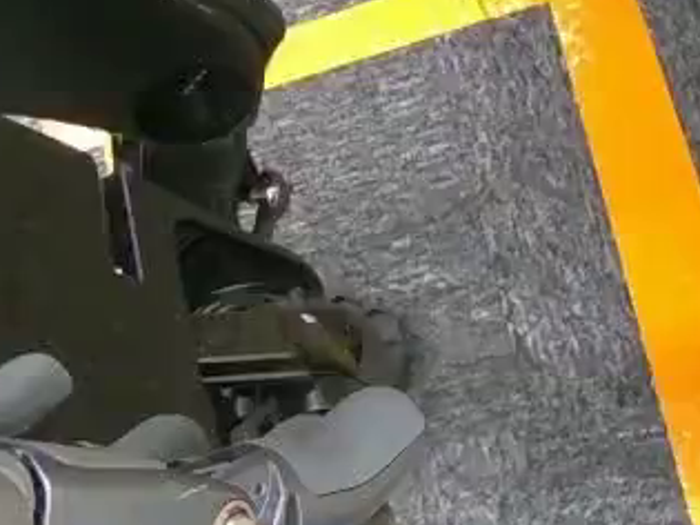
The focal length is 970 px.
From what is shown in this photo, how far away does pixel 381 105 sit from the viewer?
82.9cm

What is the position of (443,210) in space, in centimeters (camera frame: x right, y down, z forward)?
(6.8, -4.2, 77.7)

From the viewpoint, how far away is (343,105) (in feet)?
2.749

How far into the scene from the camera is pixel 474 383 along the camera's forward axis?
0.717 metres

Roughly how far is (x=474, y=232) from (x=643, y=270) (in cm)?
11.9

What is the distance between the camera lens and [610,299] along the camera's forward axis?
71.9 centimetres

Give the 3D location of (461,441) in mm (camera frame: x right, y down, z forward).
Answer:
(71, 121, 704)

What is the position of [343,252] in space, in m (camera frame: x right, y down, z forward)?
(-0.009, -0.009, 0.784)

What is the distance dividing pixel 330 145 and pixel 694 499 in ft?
1.215

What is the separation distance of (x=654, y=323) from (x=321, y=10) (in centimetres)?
39.8

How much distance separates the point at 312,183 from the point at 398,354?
6.65 inches

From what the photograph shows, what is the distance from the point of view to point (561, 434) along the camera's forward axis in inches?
27.22

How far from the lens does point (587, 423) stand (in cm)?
69.0

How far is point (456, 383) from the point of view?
0.721 metres

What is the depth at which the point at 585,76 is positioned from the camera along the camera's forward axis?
79.4 centimetres

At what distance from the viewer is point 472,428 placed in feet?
2.316
